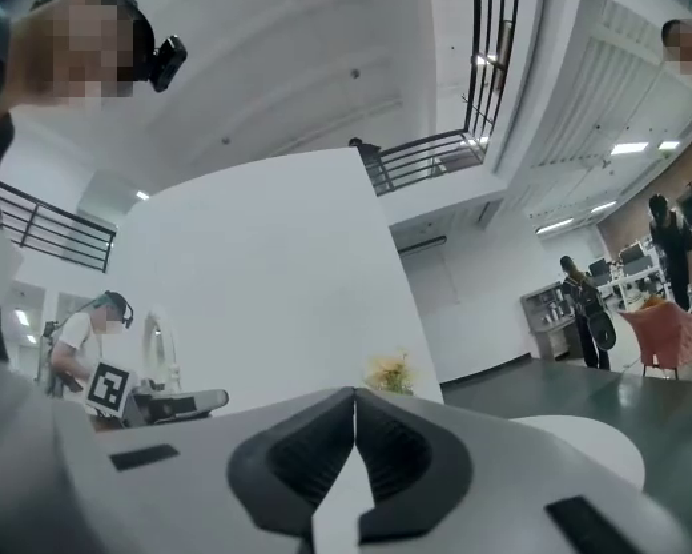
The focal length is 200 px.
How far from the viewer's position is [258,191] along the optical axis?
112.1 cm

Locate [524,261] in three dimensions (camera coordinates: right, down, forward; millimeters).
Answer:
(3195, -320, 2862)

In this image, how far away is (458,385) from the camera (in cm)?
267.3

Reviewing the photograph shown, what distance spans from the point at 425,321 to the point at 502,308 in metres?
1.38

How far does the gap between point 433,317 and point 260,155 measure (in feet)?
18.92

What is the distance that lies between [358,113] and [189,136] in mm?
4165

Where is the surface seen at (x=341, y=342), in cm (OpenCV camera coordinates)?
(-1.9, 25.1, 73.7)

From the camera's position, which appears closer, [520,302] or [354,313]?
[354,313]

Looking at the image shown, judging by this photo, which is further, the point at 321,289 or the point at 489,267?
the point at 489,267

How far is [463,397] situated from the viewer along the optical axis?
7.233 ft

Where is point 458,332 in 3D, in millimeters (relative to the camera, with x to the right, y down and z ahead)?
(1894, 917, 3021)

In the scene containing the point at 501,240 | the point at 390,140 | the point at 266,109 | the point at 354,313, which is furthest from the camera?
the point at 390,140

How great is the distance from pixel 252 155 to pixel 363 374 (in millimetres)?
6051

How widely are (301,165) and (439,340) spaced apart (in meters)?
3.22

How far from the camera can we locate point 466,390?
2.37m

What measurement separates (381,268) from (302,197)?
1.846 feet

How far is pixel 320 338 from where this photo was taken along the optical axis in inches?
30.22

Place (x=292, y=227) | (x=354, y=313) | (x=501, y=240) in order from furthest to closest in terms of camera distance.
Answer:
(x=501, y=240)
(x=292, y=227)
(x=354, y=313)

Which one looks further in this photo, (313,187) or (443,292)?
(443,292)

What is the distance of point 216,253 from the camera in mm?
1101

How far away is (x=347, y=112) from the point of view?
167.90 inches

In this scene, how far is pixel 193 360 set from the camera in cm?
97.0

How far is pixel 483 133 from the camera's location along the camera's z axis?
2.37 m
